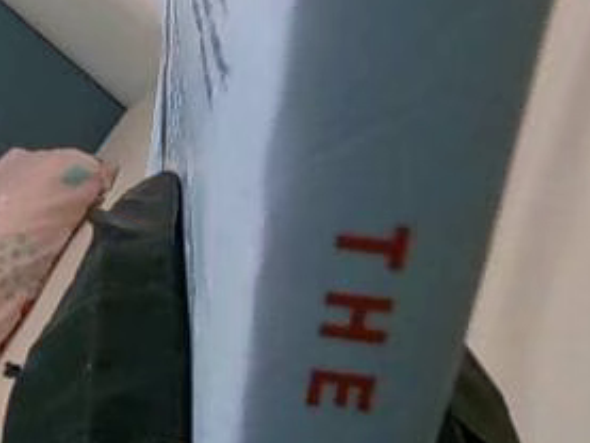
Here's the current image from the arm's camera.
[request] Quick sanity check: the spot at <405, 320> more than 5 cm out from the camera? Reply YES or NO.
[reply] YES.
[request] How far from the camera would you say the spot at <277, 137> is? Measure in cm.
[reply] The spot at <277, 137> sits about 6.0 cm away.
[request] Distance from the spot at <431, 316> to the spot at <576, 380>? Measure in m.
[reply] roughly 0.287 m
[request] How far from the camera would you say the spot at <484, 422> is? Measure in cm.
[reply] Approximately 8.6 cm.
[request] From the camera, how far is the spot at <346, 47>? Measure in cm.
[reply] It's about 5.7 cm away.
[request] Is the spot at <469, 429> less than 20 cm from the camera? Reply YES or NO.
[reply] YES.
